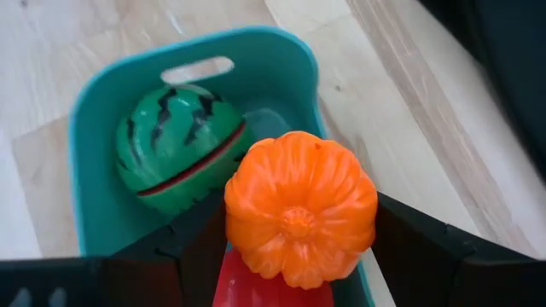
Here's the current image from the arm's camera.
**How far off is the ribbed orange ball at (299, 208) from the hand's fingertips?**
25 mm

